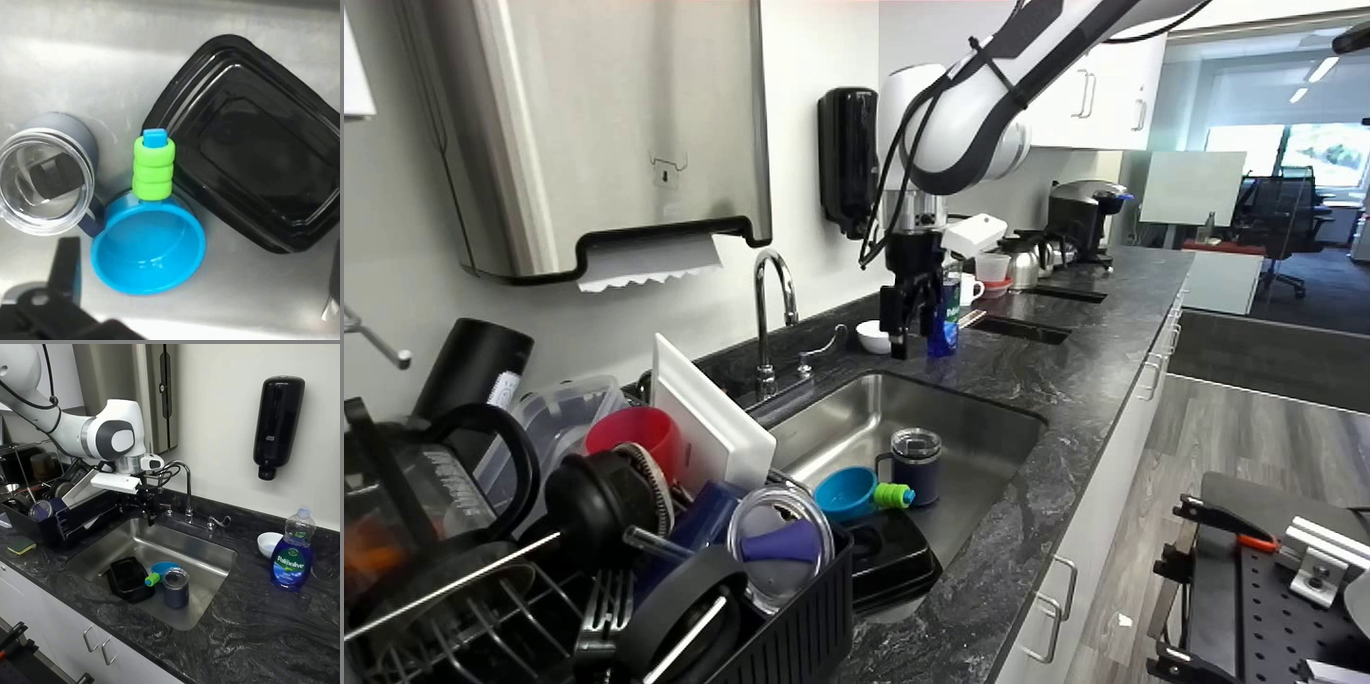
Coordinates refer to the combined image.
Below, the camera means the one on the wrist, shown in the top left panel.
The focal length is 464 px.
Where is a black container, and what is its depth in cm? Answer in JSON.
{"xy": [263, 145], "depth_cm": 43.1}
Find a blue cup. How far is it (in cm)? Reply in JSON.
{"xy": [149, 247], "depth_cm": 51.7}
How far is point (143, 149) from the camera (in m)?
0.406
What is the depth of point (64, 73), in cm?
46.5
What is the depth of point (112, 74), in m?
0.464
